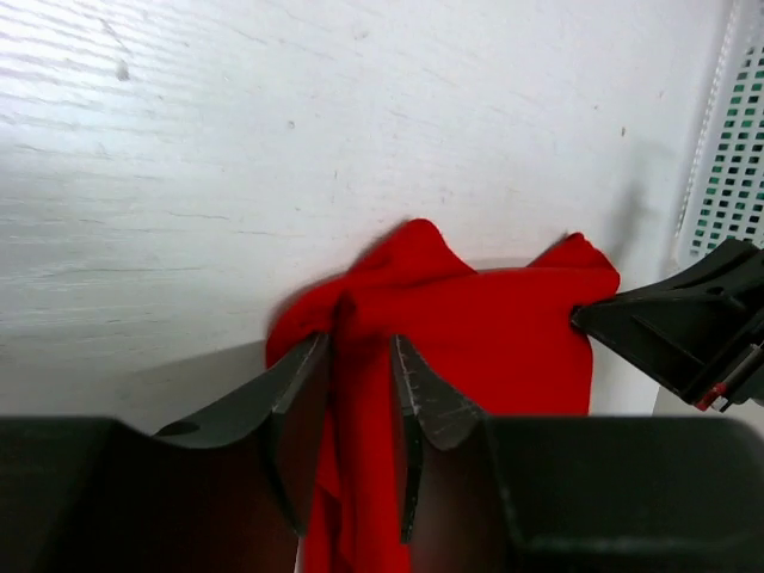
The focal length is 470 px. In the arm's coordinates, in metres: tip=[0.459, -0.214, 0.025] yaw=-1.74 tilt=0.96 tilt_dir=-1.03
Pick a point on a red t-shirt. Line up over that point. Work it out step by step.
Red t-shirt: at (501, 334)
Going straight down, the gripper lands at: (338, 336)
Offset right in the image ~ 0.108 m
Offset up in the image ~ -0.033 m
Image right, in the arm's axes = (cos(yaw), sin(yaw)) = (cos(-1.74), sin(-1.74)) = (-0.168, -0.986)
Image up, in the arm's axes = (-sin(yaw), cos(yaw)) = (0.986, -0.168)
Move = offset right * image right + offset up * image up = 0.108 * (-0.168, -0.986) + (-0.033) * (0.986, -0.168) = (-0.051, -0.101) m
New position = tip + move = (0.459, -0.214) + (-0.051, -0.101) = (0.408, -0.315) m
Length of the move = sqrt((-0.051)**2 + (-0.101)**2) = 0.113 m
Lined up before the move (within 0.02 m)? 0.113 >= 0.02, so no
